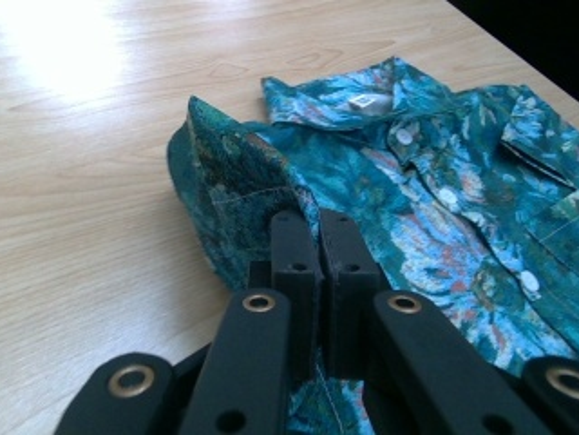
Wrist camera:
(1) How far is the spot at [382, 312] from where the picture was taken?
Solution: Roughly 70 millimeters.
(2) Taking the spot at [332, 265] as the reference, how far behind it is the spot at [96, 19] in depth?
Solution: Roughly 198 millimeters.
(3) Compute the depth of the shirt near [435, 191] in camera coordinates.
Solution: Roughly 265 millimeters.
(4) Answer this for the image: the spot at [73, 109] closer to the camera than the spot at [543, 220]?
Solution: Yes.
(5) Depth of the spot at [567, 176] from the viewer?
Solution: Roughly 298 millimeters.
(6) If I'm looking through this camera, how far away is the spot at [228, 100]?
Solution: Roughly 267 millimeters.
(7) Could you work out the distance between the spot at [228, 100] and the spot at [73, 109]?
Solution: Roughly 97 millimeters.
